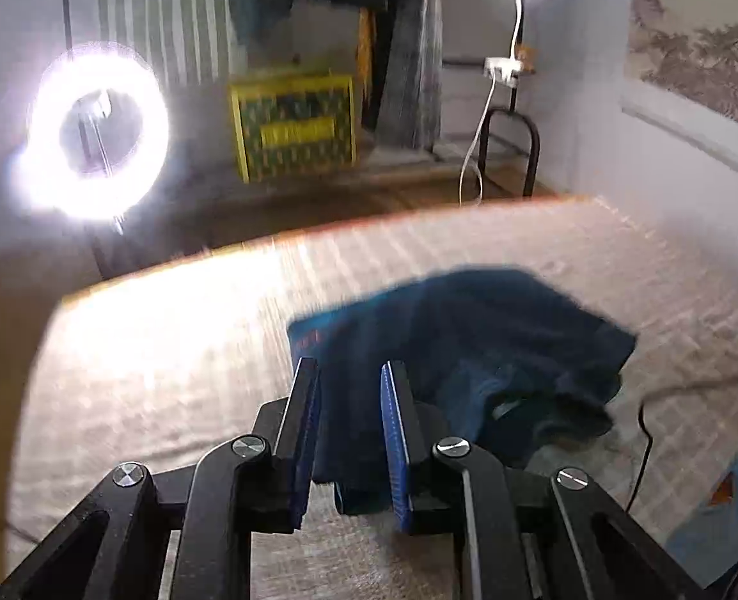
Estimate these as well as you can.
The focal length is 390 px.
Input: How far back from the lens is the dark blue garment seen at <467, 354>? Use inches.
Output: 13.6 inches
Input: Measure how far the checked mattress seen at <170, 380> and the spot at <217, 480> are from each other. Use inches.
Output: 16.8 inches
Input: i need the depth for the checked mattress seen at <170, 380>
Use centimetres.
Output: 43.9 centimetres
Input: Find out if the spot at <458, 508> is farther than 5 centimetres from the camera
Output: Yes
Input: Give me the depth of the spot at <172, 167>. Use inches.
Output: 41.5 inches
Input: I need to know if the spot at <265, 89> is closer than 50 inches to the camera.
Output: Yes
